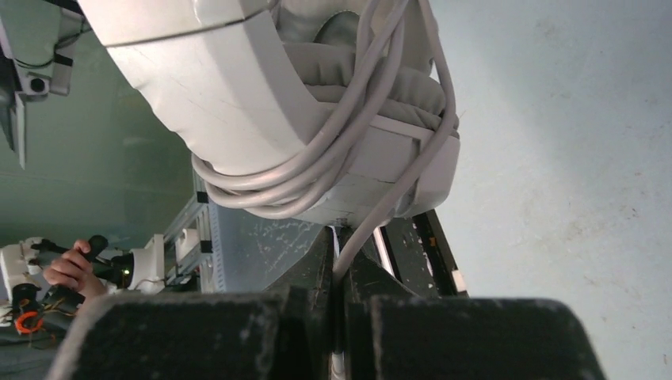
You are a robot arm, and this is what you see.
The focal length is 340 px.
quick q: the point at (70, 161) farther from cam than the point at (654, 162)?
yes

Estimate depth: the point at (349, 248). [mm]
About 102 mm from the camera.

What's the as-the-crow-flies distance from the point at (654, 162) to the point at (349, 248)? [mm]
About 256 mm apart.

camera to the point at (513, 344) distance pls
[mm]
The point at (513, 344) sits about 31 mm away.

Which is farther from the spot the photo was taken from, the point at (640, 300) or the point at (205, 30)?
The point at (640, 300) is further away.

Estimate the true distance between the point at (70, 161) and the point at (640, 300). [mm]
Roughly 1660 mm in a straight line.

